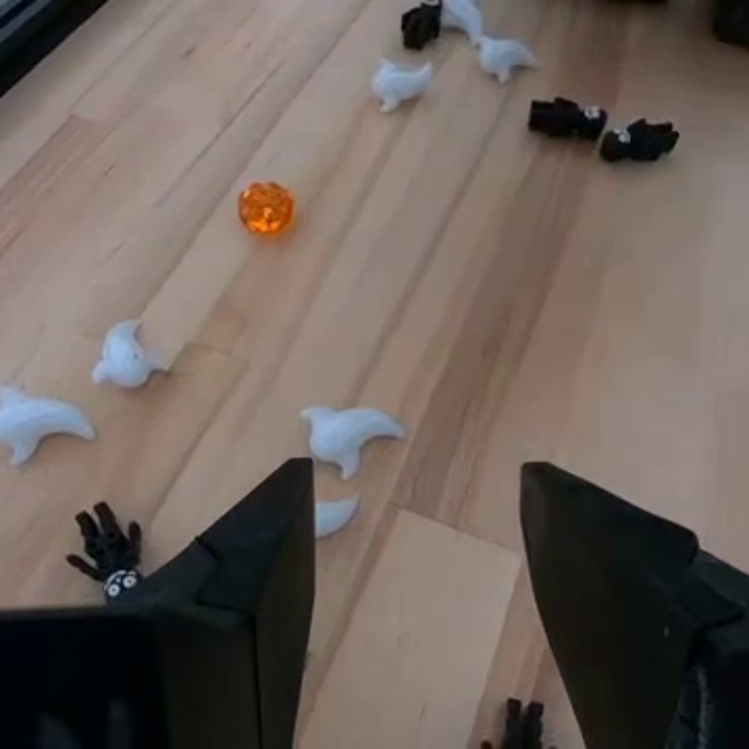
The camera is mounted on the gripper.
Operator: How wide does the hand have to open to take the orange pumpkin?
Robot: Around 2.3cm
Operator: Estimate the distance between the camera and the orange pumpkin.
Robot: Around 27.5cm
